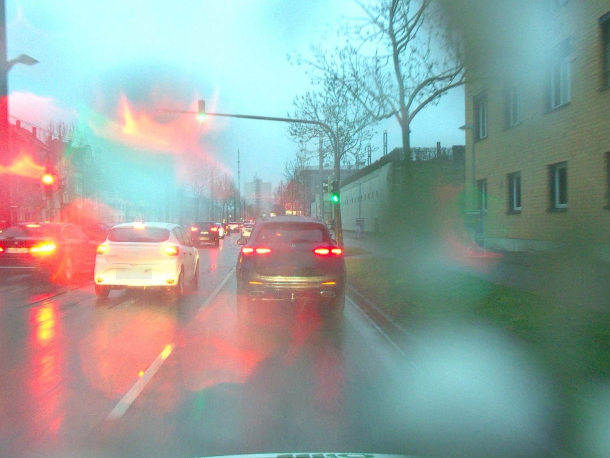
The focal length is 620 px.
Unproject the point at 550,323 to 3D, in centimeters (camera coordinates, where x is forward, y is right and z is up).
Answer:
(795, 314, -116)

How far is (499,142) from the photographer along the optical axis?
86.3 feet

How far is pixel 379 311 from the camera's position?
9.56 m

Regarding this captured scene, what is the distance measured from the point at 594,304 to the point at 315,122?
16.7 m

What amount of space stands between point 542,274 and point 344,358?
25.4ft

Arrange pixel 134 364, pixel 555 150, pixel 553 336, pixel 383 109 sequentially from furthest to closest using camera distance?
pixel 555 150 > pixel 383 109 > pixel 134 364 > pixel 553 336

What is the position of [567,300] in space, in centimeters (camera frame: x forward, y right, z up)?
(982, 415, -108)

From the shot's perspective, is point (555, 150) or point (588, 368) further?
point (555, 150)

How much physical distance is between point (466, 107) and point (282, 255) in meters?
23.3

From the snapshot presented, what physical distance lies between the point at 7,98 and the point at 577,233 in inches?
725

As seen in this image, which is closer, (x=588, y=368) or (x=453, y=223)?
(x=588, y=368)

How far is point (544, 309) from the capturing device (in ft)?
29.9

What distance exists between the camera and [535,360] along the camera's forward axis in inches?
240

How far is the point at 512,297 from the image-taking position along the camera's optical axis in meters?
10.3

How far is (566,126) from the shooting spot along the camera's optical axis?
67.0 ft

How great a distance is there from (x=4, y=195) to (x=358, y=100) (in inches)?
1551

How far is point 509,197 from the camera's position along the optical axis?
83.6ft

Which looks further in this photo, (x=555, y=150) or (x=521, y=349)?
(x=555, y=150)

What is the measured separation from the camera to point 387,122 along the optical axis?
1457 cm

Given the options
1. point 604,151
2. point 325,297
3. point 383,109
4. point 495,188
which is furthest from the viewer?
point 495,188

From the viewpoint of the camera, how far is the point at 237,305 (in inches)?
370

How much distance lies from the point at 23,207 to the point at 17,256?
37.3 m

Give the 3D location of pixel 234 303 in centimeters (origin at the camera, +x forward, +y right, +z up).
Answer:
(950, -110, -109)
